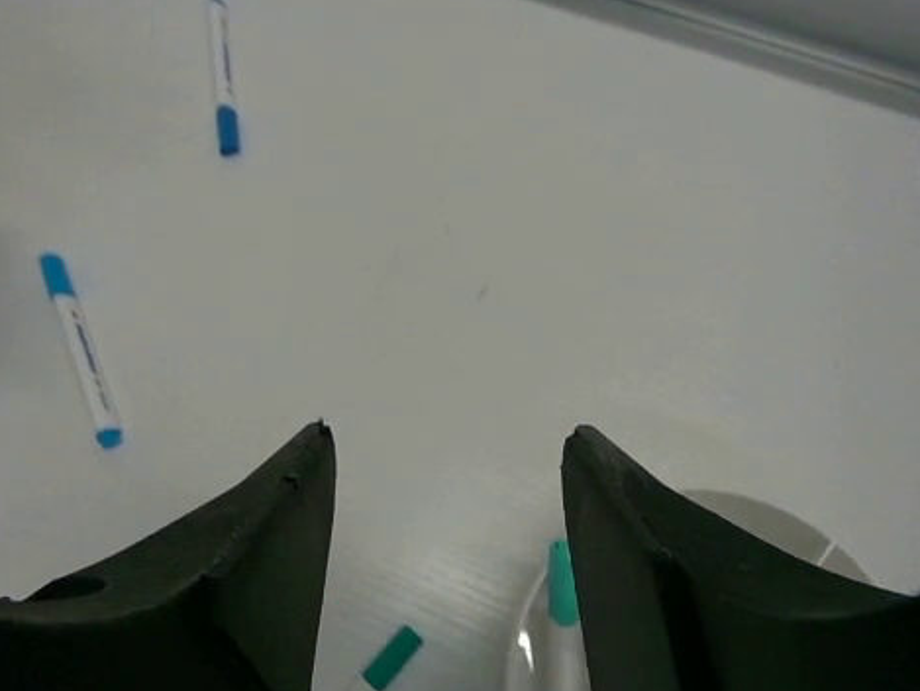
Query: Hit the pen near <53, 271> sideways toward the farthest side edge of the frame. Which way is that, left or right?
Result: Right
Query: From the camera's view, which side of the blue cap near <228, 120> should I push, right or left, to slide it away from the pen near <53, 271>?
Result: Left
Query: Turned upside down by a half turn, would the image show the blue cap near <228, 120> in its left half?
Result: No
